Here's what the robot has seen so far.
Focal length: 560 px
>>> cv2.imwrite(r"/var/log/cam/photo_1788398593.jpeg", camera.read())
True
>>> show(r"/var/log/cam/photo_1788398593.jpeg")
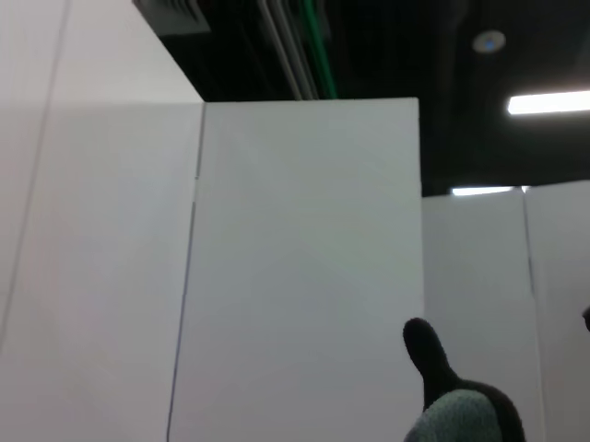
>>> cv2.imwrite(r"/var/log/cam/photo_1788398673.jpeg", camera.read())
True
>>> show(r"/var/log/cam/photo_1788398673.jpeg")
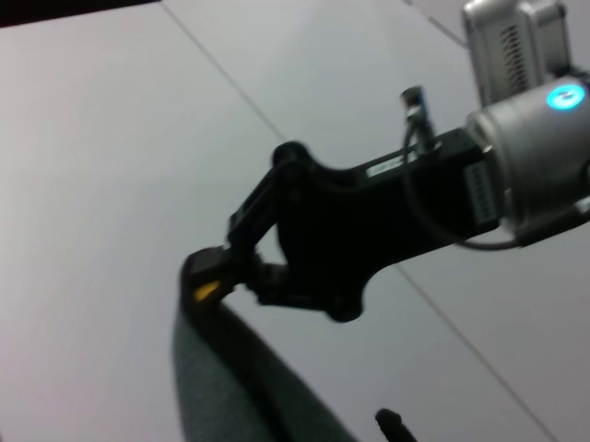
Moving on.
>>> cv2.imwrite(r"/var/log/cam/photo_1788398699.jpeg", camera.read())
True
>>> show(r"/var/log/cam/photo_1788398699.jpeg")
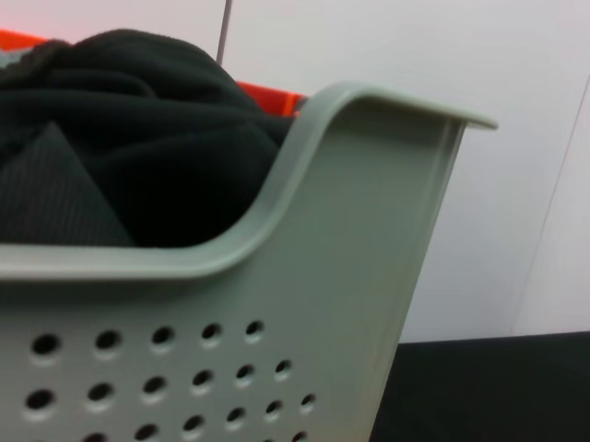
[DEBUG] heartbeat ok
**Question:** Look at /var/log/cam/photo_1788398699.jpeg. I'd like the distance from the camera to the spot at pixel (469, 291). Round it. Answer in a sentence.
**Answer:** The camera is separated from the spot at pixel (469, 291) by 53 centimetres.

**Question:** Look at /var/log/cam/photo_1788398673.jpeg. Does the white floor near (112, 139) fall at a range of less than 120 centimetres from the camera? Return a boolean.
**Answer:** true

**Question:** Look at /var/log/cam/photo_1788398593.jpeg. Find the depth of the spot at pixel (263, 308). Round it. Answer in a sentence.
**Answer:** The camera depth at the spot at pixel (263, 308) is 87 centimetres.

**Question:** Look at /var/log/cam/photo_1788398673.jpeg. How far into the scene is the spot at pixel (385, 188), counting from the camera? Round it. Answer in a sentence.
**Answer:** The distance from the camera to the spot at pixel (385, 188) is 22 centimetres.

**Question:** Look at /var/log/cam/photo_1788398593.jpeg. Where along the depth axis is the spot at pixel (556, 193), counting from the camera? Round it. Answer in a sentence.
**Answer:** The distance from the camera to the spot at pixel (556, 193) is 144 centimetres.

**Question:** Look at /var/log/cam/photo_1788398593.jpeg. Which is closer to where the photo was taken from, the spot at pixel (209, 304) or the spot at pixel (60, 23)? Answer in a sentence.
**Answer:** In the depth comparison of the spot at pixel (209, 304) and the spot at pixel (60, 23), the closer one is the spot at pixel (60, 23).

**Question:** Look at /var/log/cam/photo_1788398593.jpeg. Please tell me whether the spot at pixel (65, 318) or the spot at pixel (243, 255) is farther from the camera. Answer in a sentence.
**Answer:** As for the spot at pixel (65, 318) and the spot at pixel (243, 255), the farther away is the spot at pixel (243, 255).

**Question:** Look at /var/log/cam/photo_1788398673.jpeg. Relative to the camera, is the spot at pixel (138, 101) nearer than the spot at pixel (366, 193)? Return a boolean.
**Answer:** false

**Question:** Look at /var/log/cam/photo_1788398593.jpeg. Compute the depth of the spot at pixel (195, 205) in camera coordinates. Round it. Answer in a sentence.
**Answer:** Along the camera's viewing axis, the spot at pixel (195, 205) is 93 centimetres out.

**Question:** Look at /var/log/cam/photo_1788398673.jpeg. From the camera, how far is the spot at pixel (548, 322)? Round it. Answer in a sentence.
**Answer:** From where the picture was taken, the spot at pixel (548, 322) is about 52 centimetres away.

